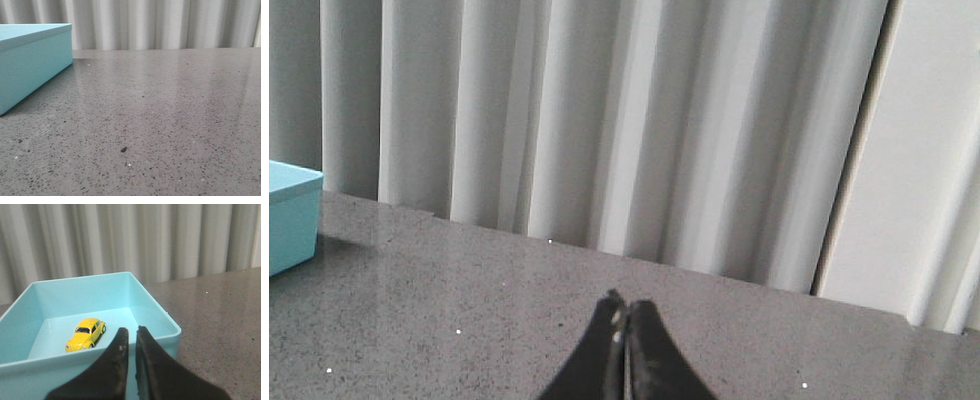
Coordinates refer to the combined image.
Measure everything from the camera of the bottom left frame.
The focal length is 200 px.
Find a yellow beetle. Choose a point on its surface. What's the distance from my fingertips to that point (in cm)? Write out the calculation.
Where the fingertips would meet: pixel (130, 351), depth: about 11.6 cm
Yellow beetle: pixel (85, 334), depth: about 37.2 cm
Ahead = object depth - fingertip depth = 37.2 - 11.6 = 25.6 cm
Right of the fingertips: about -8.3 cm
Down from the fingertips: about 4.1 cm
Distance = sqrt(ahead^2 + right^2 + down^2) = sqrt(25.6^2 + (-8.3)^2 + 4.1^2) = 27.2 cm
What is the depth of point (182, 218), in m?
0.704
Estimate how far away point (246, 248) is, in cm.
80.9
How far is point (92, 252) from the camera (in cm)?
66.0
